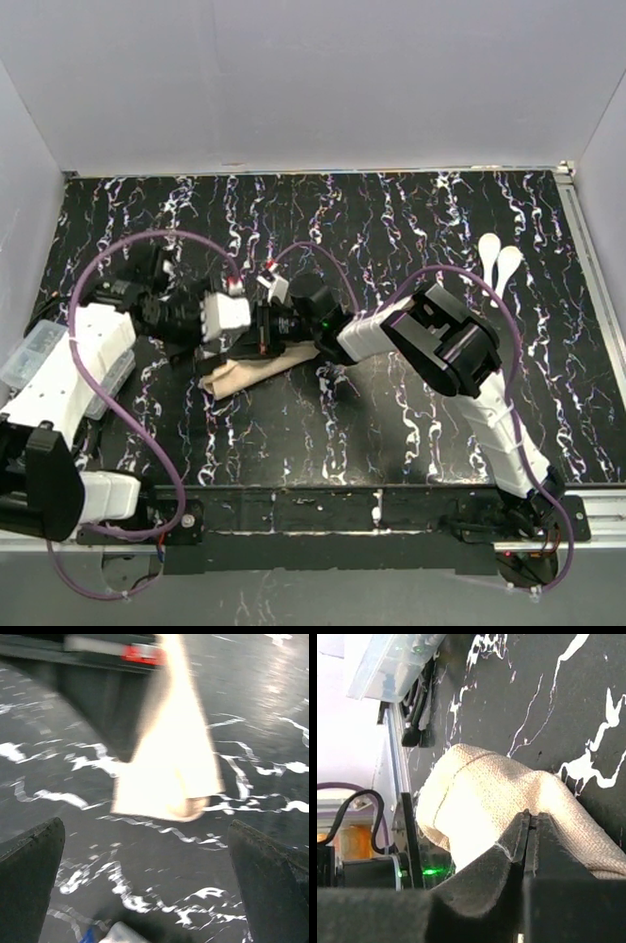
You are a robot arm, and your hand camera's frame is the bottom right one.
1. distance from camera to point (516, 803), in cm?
About 15.8cm.
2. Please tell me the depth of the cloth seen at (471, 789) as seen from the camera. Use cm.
About 16.8cm.
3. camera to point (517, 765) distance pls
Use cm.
About 17.4cm.
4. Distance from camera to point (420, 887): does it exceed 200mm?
Yes.
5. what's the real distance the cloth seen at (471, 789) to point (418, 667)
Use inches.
About 7.1in.
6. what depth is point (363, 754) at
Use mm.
About 686mm.
